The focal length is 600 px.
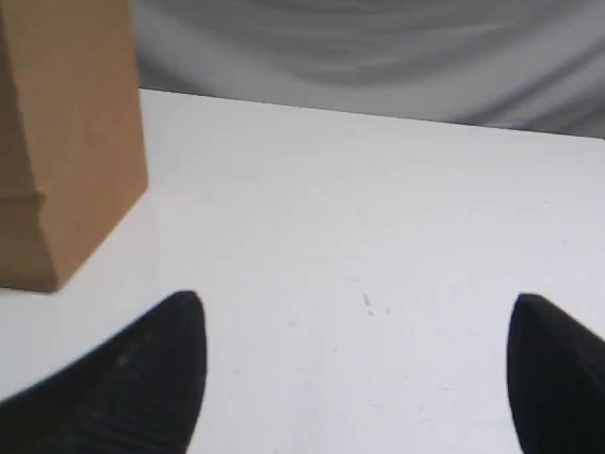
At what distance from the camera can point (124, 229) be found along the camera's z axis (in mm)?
482

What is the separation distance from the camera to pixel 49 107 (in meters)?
0.370

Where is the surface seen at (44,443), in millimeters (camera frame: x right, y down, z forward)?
(-27, 22, 68)

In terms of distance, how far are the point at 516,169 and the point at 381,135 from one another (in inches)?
5.87

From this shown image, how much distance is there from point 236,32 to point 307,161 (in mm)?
695

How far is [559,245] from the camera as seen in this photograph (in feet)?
1.645

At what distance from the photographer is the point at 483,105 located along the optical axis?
1.244 meters

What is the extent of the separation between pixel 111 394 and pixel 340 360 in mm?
308

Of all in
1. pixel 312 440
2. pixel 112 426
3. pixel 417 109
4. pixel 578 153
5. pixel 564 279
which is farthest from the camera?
pixel 417 109

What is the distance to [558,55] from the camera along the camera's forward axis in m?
1.183

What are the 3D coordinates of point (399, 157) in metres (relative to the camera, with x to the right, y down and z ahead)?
(0.100, -0.071, 0.617)

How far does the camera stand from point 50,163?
1.252 ft

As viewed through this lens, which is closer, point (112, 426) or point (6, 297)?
point (112, 426)

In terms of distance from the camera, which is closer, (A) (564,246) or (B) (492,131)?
(A) (564,246)

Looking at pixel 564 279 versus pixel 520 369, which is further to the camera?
pixel 564 279

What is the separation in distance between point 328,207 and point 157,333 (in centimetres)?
43.0

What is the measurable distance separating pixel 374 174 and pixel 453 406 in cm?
27.6

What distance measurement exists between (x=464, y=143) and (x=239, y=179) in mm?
262

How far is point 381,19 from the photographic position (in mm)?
1157

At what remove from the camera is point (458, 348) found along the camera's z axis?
39.4 cm

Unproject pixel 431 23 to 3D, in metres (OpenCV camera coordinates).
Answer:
(0.252, -0.400, 1.154)

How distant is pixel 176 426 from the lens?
0.353 ft

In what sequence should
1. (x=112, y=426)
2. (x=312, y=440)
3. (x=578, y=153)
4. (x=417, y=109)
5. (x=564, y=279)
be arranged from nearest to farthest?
(x=112, y=426) → (x=312, y=440) → (x=564, y=279) → (x=578, y=153) → (x=417, y=109)
